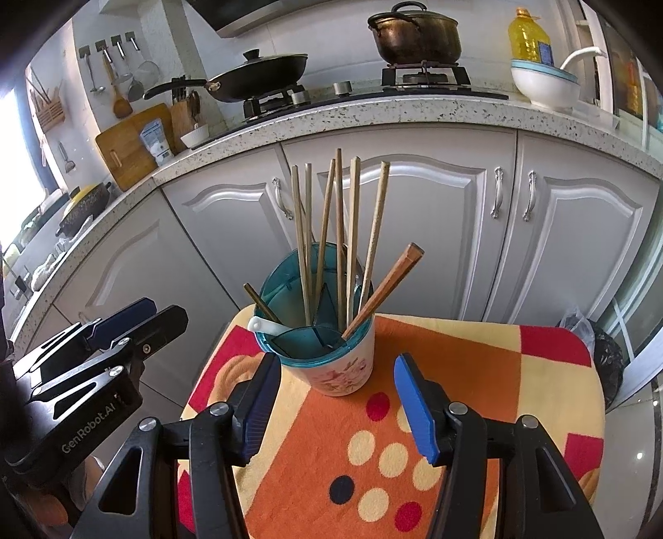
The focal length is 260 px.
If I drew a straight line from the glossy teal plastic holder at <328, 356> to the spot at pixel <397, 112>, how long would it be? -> approx. 36.7 cm
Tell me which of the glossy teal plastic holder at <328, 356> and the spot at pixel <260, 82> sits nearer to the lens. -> the glossy teal plastic holder at <328, 356>
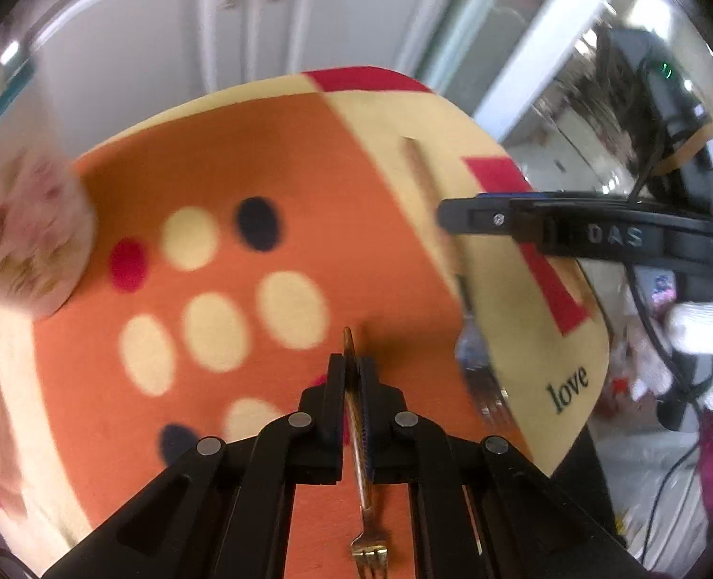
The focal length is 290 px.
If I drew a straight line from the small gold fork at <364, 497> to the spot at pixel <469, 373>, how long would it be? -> approx. 8.9 cm
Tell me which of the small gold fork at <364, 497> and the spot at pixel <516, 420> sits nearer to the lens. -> the small gold fork at <364, 497>
